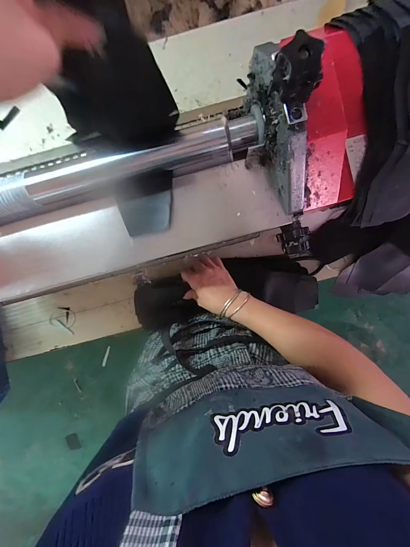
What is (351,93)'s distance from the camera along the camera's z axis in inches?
13.15

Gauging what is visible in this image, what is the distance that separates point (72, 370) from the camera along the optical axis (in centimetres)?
153.3

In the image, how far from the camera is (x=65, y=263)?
1.282ft

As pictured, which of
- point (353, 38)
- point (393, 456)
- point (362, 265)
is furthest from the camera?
point (362, 265)

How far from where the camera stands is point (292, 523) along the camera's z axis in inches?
6.41

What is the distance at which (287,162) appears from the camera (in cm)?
29.4

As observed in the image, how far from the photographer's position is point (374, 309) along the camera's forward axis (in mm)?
1388

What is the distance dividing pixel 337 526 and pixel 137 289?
496 millimetres

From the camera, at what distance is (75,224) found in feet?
1.256

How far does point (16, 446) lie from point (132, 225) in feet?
6.441

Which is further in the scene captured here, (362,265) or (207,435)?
(362,265)

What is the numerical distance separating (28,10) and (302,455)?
29.8 centimetres

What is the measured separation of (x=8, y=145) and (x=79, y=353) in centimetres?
118.6

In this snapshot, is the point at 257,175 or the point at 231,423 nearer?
the point at 231,423

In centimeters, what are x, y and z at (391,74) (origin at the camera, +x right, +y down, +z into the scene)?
(22.6, -24.1, 30.4)

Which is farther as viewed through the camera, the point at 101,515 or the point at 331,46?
the point at 331,46

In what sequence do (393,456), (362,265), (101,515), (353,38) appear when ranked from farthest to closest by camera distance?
(362,265), (353,38), (393,456), (101,515)

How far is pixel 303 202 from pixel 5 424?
6.751 feet

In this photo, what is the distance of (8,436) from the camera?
165.7 centimetres

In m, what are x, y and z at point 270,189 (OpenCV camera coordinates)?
(0.089, -0.114, 0.351)

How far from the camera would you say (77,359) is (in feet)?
4.993

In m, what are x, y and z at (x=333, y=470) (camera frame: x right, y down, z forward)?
(0.090, 0.137, 0.178)

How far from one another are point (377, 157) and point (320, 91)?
11.7 cm
